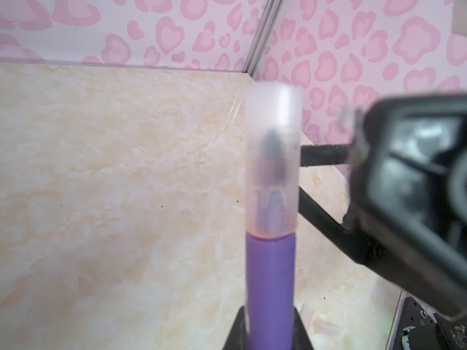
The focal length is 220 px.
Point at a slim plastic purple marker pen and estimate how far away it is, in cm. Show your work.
Location: (266, 327)
Edge pixels: (246, 234), (295, 234)
Size in pixels = 295 − 246 = 49 px
Real size ≈ 1.4 cm
Distance = focal length × real size ÷ size in pixels = 220 × 1.4 ÷ 49 = 6.3 cm
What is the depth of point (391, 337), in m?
0.377
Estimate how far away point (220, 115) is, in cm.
52.1
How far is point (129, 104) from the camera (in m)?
0.410
